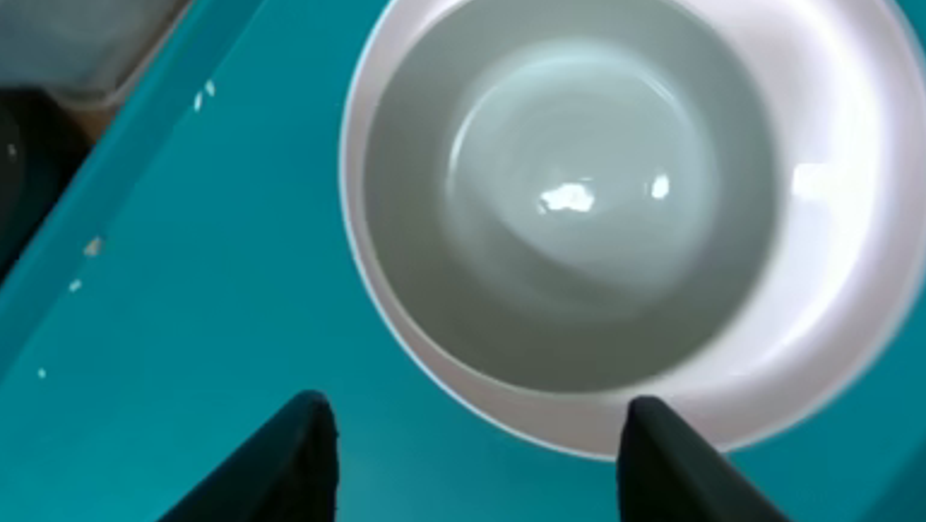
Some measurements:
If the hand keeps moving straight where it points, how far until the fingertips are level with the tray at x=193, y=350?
Estimated 6.5 inches.
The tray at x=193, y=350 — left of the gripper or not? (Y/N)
Y
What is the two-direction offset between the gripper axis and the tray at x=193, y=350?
Move the gripper 4.3 inches to the left and 4.8 inches down.
